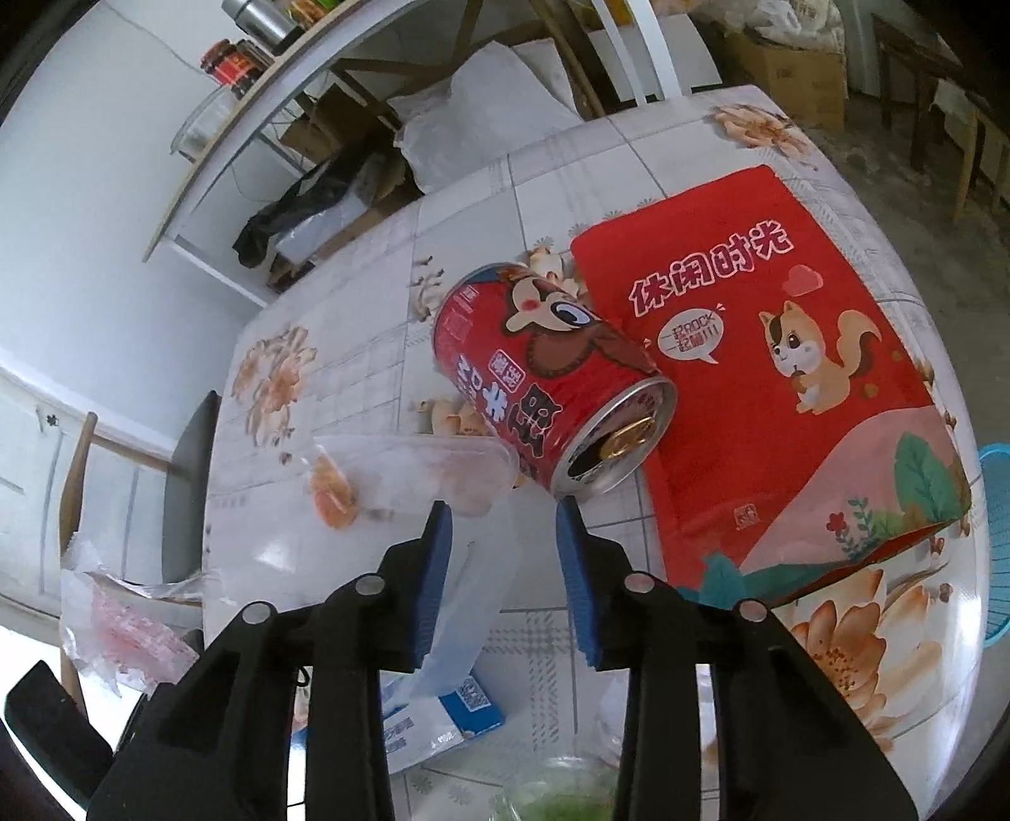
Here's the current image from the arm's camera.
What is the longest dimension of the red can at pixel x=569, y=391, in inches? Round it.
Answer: 4 in
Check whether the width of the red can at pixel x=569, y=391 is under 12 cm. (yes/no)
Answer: Yes
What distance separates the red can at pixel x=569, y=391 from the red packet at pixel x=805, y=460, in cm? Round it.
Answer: 10 cm
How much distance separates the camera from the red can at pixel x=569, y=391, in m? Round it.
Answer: 0.11 m
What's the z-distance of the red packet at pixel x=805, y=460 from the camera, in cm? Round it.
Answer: 12 cm
